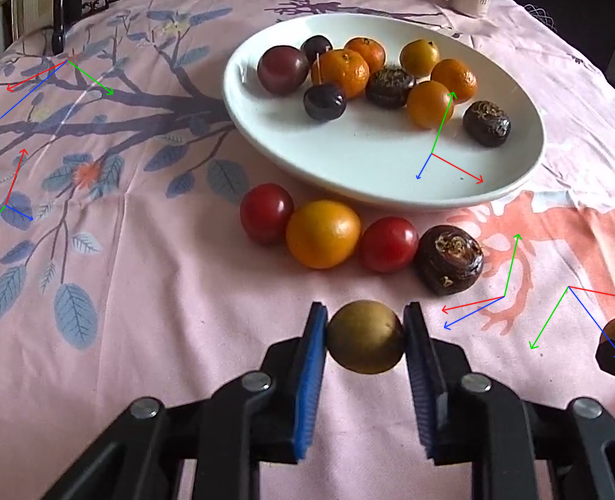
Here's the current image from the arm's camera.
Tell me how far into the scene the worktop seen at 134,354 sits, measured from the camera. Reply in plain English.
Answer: Roughly 17.1 cm.
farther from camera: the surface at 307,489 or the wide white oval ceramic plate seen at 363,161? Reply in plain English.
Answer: Probably the wide white oval ceramic plate seen at 363,161.
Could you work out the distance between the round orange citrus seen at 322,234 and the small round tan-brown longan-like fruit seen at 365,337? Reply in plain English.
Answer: Close to 8.3 cm.
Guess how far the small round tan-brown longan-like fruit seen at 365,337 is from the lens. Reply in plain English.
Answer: Maybe 10.8 cm.
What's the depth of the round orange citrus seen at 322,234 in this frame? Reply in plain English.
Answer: Roughly 18.3 cm.
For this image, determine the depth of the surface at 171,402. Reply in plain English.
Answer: About 16.0 cm from the camera.
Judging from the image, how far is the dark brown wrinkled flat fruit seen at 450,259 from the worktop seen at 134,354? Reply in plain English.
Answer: Best guess: 17.3 cm.
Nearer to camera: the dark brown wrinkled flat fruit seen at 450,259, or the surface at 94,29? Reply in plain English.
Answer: The dark brown wrinkled flat fruit seen at 450,259, it seems.
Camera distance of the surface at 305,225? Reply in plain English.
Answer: Its depth is about 18.5 cm.
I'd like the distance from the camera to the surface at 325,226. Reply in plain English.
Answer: The camera is 18.4 cm from the surface at 325,226.
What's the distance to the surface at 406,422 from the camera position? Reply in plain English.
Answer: The surface at 406,422 sits about 15.9 cm away.
